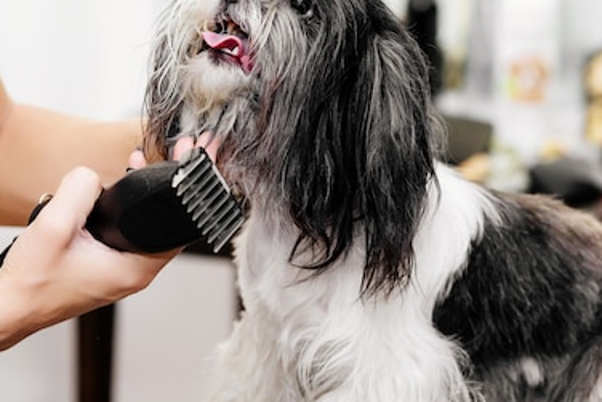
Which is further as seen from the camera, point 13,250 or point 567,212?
point 567,212

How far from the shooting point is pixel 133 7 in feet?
8.74

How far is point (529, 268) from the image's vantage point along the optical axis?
139cm

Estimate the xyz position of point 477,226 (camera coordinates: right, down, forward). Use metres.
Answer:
(0.16, 0.02, 1.37)

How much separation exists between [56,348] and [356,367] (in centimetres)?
146

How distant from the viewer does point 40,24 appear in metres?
2.52

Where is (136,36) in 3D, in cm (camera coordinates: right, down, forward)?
(-30, -30, 268)

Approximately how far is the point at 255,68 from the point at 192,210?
0.15m

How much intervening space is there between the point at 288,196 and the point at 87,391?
1.41m

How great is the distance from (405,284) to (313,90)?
8.1 inches

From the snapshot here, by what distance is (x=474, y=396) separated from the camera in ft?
4.61

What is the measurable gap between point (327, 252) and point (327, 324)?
76 millimetres

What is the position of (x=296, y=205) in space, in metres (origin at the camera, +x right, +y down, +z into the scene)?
(0.00, 0.00, 1.24)

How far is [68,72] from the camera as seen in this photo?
260cm

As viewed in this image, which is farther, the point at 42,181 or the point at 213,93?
the point at 42,181

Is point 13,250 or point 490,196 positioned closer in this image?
point 13,250

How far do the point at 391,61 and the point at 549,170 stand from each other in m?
1.09

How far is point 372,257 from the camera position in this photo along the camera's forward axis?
1257mm

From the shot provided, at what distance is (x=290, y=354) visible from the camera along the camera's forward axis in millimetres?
1357

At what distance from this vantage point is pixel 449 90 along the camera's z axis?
296cm

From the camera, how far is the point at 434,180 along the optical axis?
1288 millimetres
